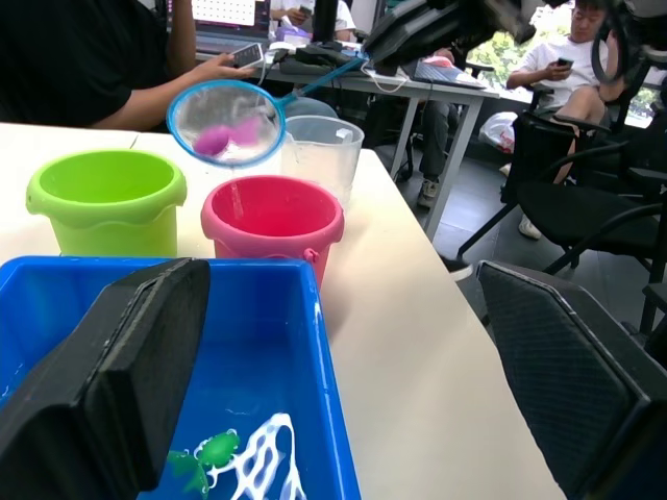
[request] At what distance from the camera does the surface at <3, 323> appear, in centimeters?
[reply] Approx. 21.9 centimeters
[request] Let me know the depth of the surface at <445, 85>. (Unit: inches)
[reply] Approx. 44.2 inches
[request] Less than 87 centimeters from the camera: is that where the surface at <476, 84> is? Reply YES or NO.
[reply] NO
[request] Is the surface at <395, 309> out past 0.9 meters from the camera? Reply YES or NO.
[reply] NO
